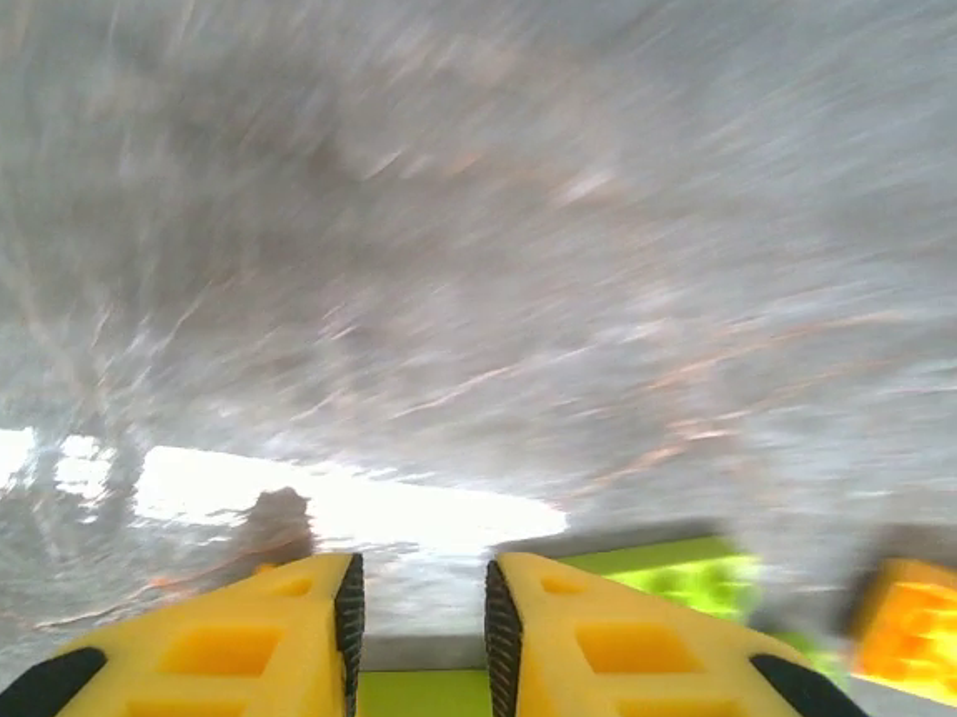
Question: After the wrist spins the camera 360 degrees about its viewing axis, where does the orange lego at pixel 907,621 appear, left or right?
Answer: right

Question: If the small green brick at pixel 699,573 were moved halfway toward the lime green lego at pixel 445,704, would it then be left of the lime green lego at pixel 445,704 in the camera's view?
Answer: no

Question: Cutting a strip off one side of this photo to lose the small green brick at pixel 699,573 but keep the lime green lego at pixel 445,704, which side should I cut, right or left?
Answer: right

